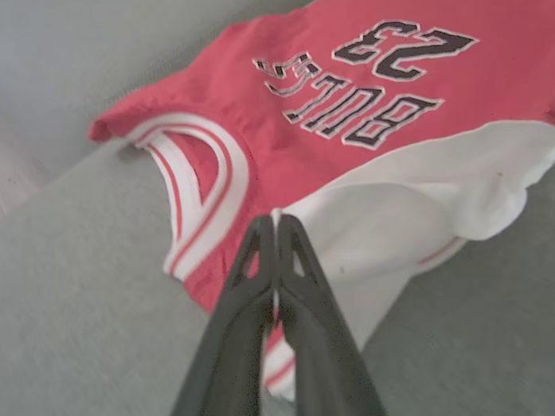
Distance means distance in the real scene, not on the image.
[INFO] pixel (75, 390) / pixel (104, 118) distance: 18.7 cm
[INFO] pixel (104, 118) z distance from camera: 28.5 cm
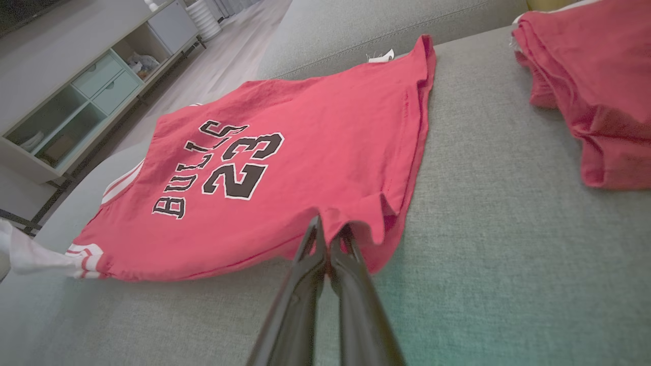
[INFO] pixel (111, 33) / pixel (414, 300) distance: 311.2 cm
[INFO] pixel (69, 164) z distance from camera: 157.2 cm
